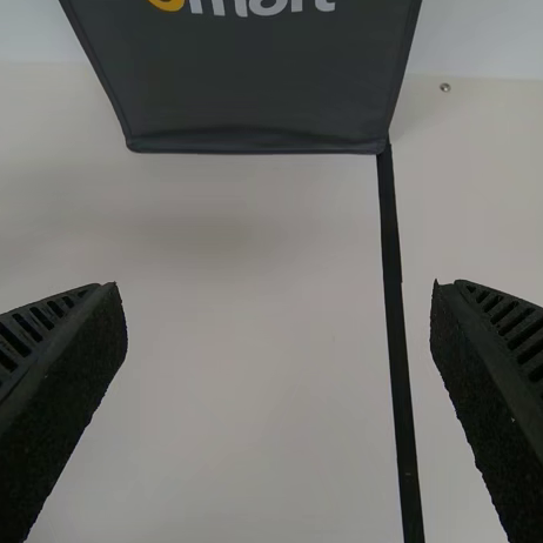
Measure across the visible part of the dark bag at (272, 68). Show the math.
Physical span ≈ 29.0 cm
Endpoints: (94, 68), (403, 68)
Span in pixels = 403 - 94 = 309 px
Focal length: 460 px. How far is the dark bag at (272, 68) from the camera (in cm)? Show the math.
Distance = focal length · physical span / span in pixels = 460 · 29.0 / 309 = 43.2 cm
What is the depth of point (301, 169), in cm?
52.5
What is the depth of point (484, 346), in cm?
8.7
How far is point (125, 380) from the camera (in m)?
0.418
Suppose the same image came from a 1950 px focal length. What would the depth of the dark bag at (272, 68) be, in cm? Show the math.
Distance = focal length · physical span / span in pixels = 1950 · 29.0 / 309 = 183.0 cm
